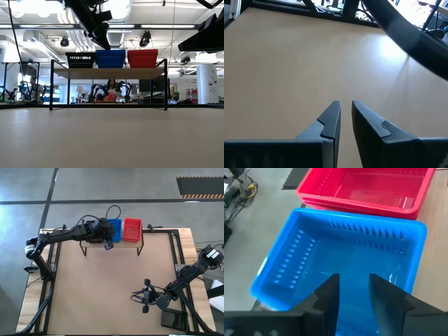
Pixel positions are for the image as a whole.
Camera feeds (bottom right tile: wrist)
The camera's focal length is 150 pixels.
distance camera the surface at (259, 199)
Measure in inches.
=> 95.6 inches.
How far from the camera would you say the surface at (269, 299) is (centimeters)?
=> 16.6 centimeters.
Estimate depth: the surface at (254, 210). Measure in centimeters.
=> 237.0 centimeters.
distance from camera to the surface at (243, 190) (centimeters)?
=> 270.2 centimeters.
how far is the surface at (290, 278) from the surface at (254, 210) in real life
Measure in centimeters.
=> 256.0 centimeters.
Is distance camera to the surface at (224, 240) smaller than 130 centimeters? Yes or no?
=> No.
